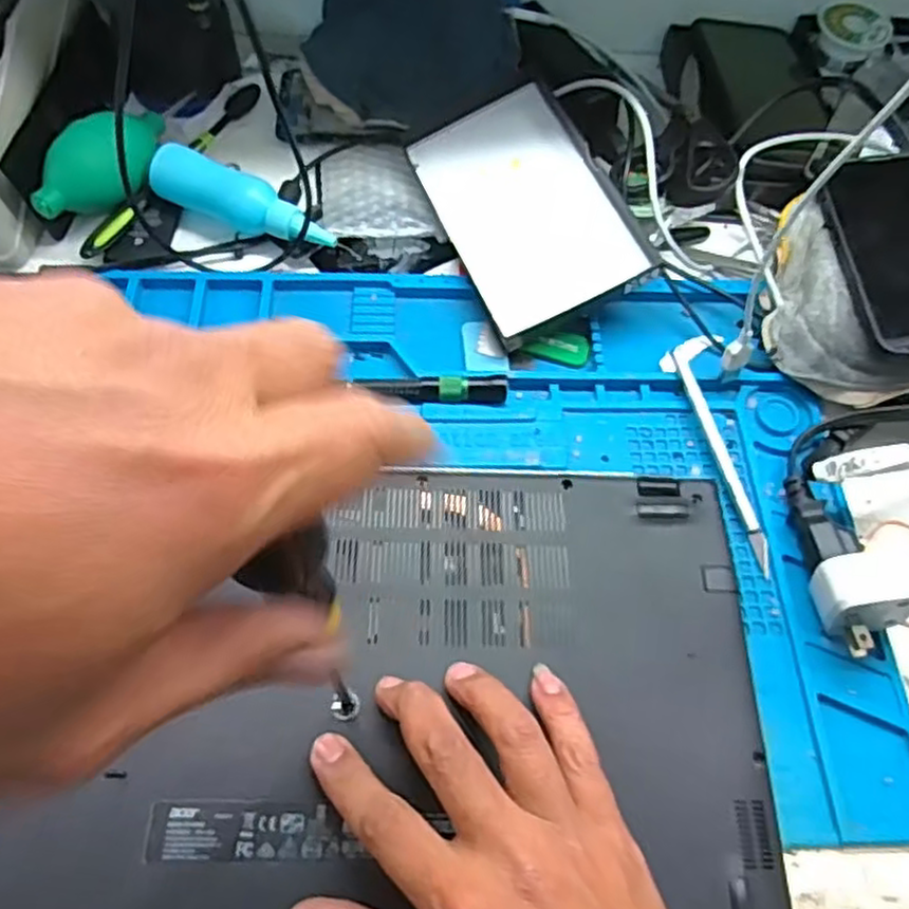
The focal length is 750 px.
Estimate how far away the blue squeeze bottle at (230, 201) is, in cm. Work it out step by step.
Edge pixels: (150, 163), (336, 242)
Real size: about 12.7 cm
Size in pixels = sqrt((336 - 150)^2 + (242 - 163)^2) = 202 px
Depth = focal length * real size / size in pixels = 750 * 12.7 / 202 = 47.2 cm
